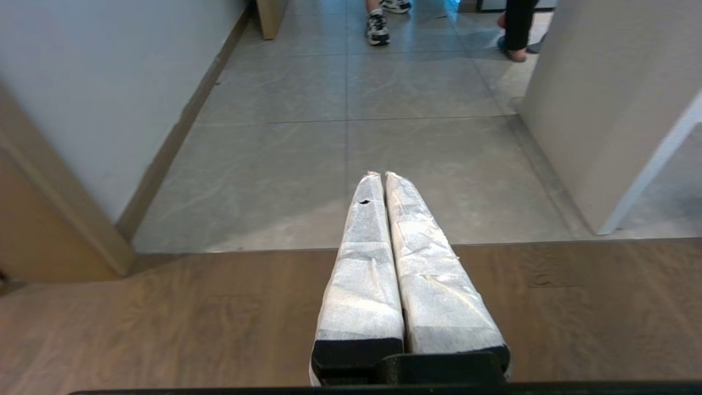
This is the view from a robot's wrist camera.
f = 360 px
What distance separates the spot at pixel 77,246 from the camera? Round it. 79 centimeters
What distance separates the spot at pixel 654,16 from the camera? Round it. 75 centimeters
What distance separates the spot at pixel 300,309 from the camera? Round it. 83 centimeters
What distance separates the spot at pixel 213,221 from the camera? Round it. 103 centimeters
